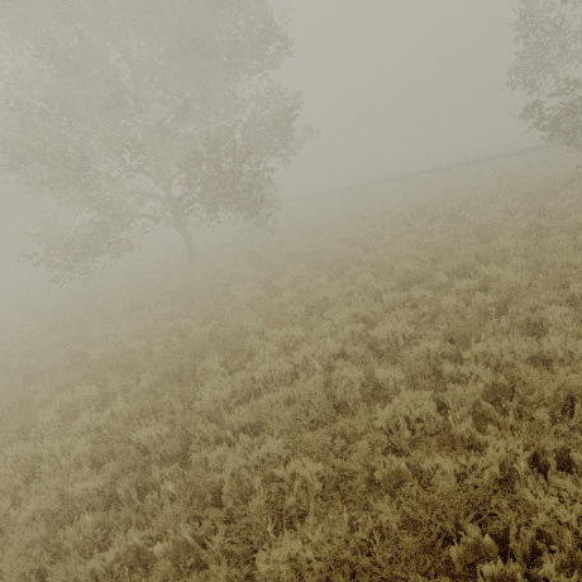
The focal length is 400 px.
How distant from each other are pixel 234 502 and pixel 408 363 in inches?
128

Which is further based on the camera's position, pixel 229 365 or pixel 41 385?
pixel 41 385

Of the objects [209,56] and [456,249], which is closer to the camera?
[456,249]

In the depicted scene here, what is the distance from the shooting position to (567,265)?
29.1ft

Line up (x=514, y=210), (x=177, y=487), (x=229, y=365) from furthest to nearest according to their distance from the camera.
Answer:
(x=514, y=210)
(x=229, y=365)
(x=177, y=487)

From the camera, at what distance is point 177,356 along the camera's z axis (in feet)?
29.6

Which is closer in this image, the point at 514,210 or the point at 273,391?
the point at 273,391

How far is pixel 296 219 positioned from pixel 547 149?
17.9 meters

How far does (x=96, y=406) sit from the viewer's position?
8.55 meters

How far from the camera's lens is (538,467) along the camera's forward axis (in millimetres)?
4354

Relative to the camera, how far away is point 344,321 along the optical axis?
8617 mm

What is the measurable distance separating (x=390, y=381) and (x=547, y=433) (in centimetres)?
223

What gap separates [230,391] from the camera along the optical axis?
22.5 feet

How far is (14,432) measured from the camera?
7.54 metres

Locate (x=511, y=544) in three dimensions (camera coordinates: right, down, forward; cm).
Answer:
(190, 217, 336)

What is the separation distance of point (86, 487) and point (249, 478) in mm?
2405

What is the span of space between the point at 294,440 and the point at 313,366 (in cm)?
227

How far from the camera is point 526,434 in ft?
14.2

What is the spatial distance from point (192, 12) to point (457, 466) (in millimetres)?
19095

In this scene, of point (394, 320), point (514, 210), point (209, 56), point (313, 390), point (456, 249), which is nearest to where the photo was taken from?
point (313, 390)

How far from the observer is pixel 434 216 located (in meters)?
15.4

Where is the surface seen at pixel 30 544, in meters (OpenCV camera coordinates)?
(-3.00, 2.95, 4.92)
